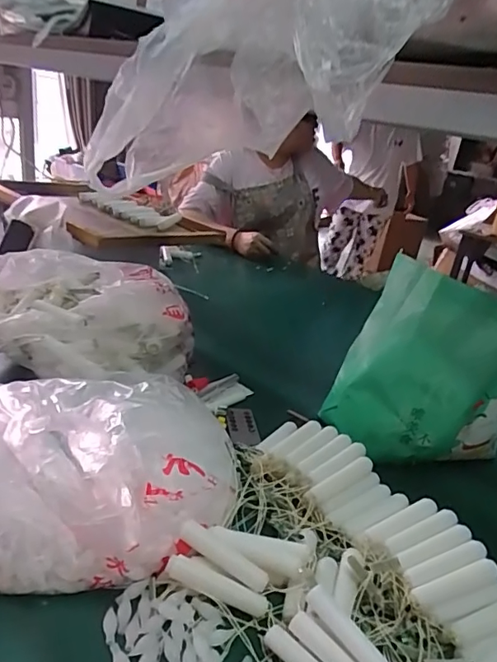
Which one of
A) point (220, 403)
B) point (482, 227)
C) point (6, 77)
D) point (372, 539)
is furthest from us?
point (482, 227)

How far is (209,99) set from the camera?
579 millimetres

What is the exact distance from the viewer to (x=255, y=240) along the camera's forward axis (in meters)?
1.459

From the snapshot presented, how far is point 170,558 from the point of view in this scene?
42.0 centimetres

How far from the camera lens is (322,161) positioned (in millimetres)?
1716

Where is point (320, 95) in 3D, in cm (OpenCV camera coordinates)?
(5.1, -16.5, 37.8)

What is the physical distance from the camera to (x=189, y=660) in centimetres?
36.4

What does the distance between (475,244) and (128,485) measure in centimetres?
259.8

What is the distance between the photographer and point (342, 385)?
669 millimetres

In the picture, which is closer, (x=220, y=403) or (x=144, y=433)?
(x=144, y=433)

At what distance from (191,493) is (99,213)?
883 millimetres

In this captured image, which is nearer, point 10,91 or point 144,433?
point 144,433

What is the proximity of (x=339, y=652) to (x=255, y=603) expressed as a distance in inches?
3.22

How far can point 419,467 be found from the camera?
645mm

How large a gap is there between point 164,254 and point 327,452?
0.837 meters

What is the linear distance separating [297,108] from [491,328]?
11.46 inches

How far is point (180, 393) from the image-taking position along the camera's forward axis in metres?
0.581

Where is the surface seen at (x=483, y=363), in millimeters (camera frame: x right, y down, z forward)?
(252, 36, 548)

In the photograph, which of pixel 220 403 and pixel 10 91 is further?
pixel 10 91

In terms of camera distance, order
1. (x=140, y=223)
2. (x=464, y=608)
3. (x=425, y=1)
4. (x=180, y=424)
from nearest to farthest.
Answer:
1. (x=425, y=1)
2. (x=464, y=608)
3. (x=180, y=424)
4. (x=140, y=223)

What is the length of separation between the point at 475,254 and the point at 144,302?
7.803 ft

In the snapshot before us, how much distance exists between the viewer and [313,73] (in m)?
0.372

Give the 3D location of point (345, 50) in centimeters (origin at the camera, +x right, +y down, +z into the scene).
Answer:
(6.9, -19.8, 38.2)
